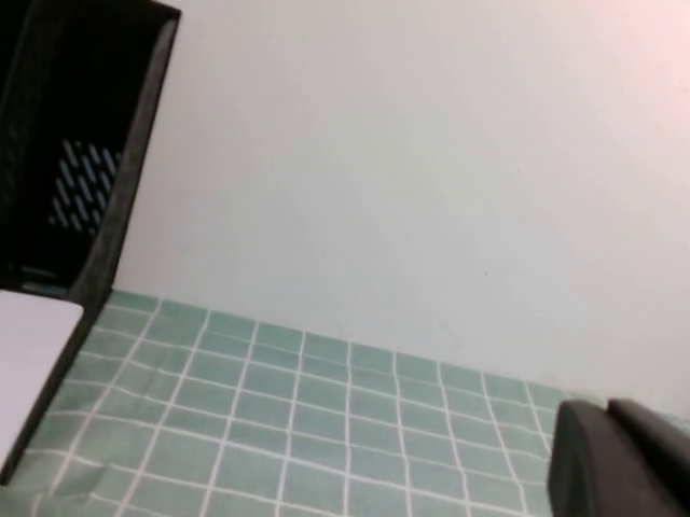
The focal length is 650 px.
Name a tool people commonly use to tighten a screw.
A screwdriver
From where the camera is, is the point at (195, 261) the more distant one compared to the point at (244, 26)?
yes
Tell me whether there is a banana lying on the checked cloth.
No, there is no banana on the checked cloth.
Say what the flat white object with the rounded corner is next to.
It is next to the tall black object on the left.
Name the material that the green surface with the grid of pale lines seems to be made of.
Fabric
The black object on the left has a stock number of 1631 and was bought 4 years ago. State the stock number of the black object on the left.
The stock number of the black object is 1631.
